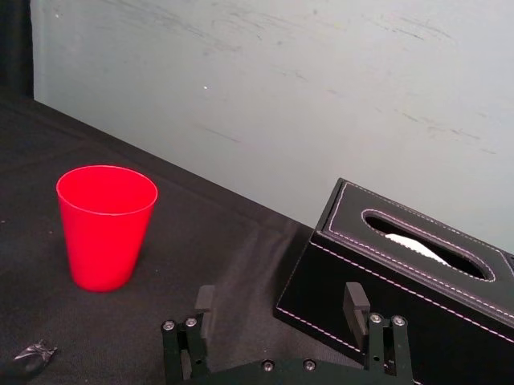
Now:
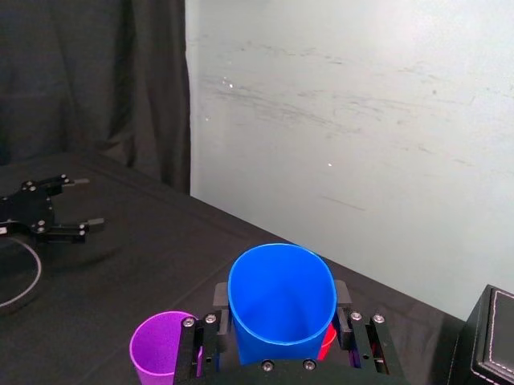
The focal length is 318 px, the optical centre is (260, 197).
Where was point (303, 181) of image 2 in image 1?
[176, 106]
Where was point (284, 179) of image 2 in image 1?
[154, 102]
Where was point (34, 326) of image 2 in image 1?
out of view
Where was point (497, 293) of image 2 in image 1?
[347, 184]
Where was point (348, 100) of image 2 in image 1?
[229, 11]
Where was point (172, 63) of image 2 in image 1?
out of view
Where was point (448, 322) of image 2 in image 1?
[302, 230]
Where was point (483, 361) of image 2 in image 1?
[321, 230]
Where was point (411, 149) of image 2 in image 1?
[288, 75]
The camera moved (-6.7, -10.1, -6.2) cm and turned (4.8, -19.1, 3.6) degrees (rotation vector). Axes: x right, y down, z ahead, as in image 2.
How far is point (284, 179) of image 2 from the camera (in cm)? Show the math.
Same point in image 1: (154, 102)
Lens distortion: small
Corrected for the turn = (154, 102) rotated by (-4.8, 19.1, -3.6) degrees = (260, 138)
Parallax in y = 138 - 179 = -41 px
Pixels from centre = 138 - 197 = -59 px
Depth = (focal length × move down - pixels from centre × move ahead) / parallax = (318 × (-10.1) - (-59) × (-6.2)) / (-41) = (-3211.8 - 365.8) / (-41) = -3577.6 / (-41) = 87.3 cm
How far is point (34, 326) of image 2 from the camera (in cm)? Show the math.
Same point in image 1: out of view, so can't triangulate
Depth ≈ 36.0 cm
